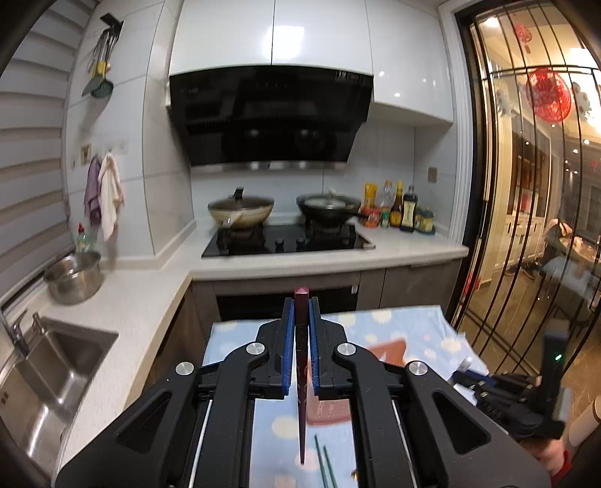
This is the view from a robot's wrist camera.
- Which has more distance from the camera: the point located at (425, 338) or point (460, 231)? Answer in a sentence.
- Of point (460, 231) and the point located at (425, 338), the more distant from the viewpoint is point (460, 231).
- Estimate how far from the lens point (230, 248) is. Report lengths in centimetres. Answer in a sentence.
- The distance from the camera to point (230, 248) is 98.3 cm.
- What's the z-distance of point (361, 54) from the camera (centimetres)? Answer in a sentence.
- The camera is separated from point (361, 54) by 76.6 cm.
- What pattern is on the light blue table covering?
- It has pale, roundish spots on a light blue background.
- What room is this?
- A kitchen
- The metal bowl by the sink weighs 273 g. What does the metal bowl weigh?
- The metal bowl weighs 273 g.
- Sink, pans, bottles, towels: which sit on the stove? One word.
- Pans
